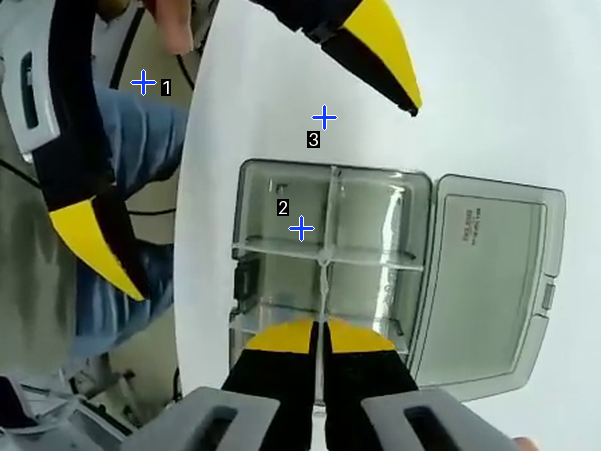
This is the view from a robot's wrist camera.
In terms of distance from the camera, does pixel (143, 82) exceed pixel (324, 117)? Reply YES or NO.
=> YES
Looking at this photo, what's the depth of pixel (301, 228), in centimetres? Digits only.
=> 20.8
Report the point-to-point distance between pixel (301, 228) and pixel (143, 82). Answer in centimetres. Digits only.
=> 125.3
